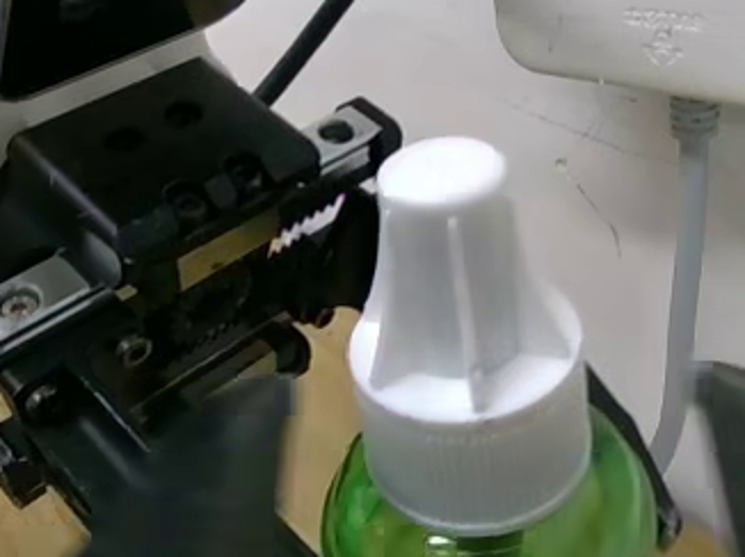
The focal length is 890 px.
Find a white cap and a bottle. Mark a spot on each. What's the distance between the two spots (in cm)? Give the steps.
White cap: at (462, 350), depth: about 8.8 cm
Bottle: at (490, 510), depth: about 9.6 cm
Offset in the image plane: about 1.8 cm
Depth offset = 9.6 - 8.8 = 0.8 cm
Total distance = sqrt(offset in the image plane^2 + depth offset^2) = sqrt(1.8^2 + 0.8^2) = 2.0 cm
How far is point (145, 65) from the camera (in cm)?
13.1
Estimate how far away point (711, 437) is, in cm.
9.2
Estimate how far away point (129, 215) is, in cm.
11.8
